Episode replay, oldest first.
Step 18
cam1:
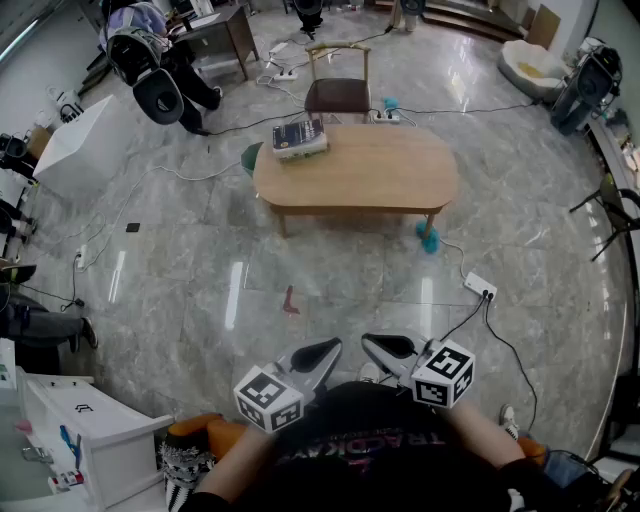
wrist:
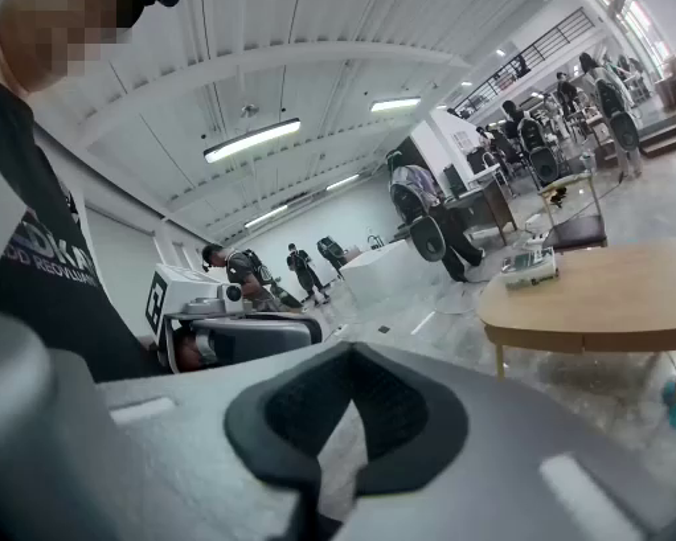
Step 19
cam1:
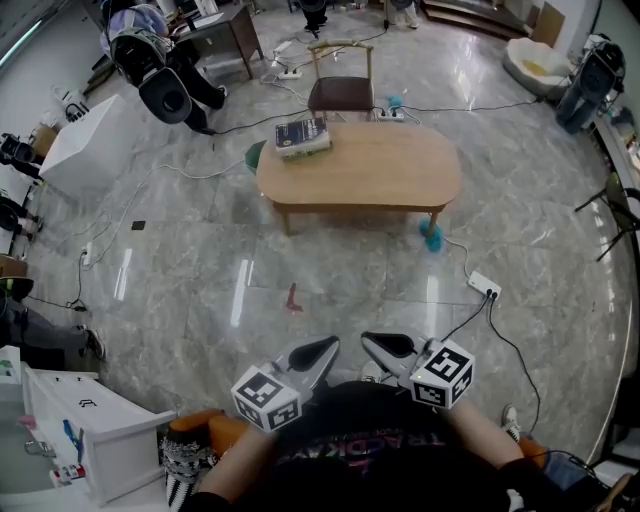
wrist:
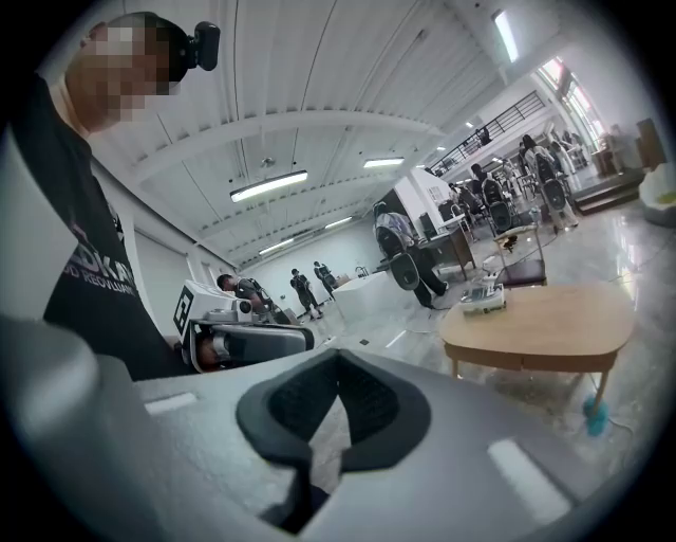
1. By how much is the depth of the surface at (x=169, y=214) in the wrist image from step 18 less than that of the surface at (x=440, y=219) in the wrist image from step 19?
1.51 meters
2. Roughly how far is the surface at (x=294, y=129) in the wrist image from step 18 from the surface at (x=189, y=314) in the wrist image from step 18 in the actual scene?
around 2.73 meters
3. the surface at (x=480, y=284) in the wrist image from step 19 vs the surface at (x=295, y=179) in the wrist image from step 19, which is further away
the surface at (x=295, y=179) in the wrist image from step 19
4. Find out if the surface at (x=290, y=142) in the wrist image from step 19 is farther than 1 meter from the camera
yes
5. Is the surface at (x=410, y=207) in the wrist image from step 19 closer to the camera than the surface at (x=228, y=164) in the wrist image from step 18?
no
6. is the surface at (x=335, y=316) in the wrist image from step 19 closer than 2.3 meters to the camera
no
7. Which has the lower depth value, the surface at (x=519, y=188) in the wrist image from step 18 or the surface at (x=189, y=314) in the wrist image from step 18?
the surface at (x=189, y=314) in the wrist image from step 18
